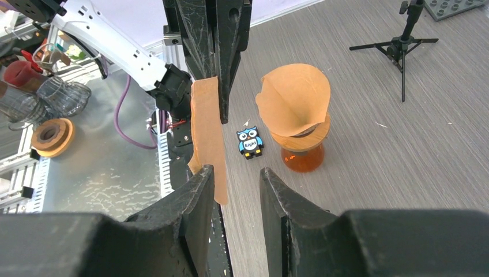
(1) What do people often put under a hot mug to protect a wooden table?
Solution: A coaster
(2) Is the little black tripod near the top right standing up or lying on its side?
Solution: The tripod is standing upright on its legs.
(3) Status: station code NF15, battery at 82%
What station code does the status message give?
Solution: The station code is NF15.
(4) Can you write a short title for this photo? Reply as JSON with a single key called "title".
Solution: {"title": "Robot Arm at a Coffee-Making Table"}
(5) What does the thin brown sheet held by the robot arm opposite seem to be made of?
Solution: It seems to be made of paper.
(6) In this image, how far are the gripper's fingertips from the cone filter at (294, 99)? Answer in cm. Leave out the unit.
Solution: 27.7
